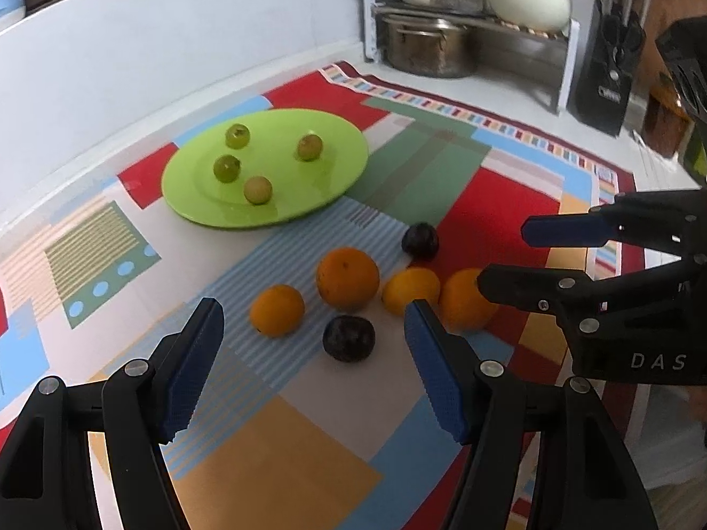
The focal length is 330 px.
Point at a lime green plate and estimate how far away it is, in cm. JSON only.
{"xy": [206, 200], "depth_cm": 30.4}
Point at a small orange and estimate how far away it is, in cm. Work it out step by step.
Position in the image: (348, 275)
Opposite edges: (324, 256), (369, 301)
Size in the image = sqrt((369 - 324)**2 + (301 - 256)**2) = 64 px
True size ~ 4.0 cm
Distance from the camera = focal length * true size / size in the image = 330 * 4.0 / 64 = 20.6 cm
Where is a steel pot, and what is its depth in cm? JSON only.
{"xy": [419, 46], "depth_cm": 51.2}
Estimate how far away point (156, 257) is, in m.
0.268
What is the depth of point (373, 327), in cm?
18.7
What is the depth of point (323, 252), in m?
0.257
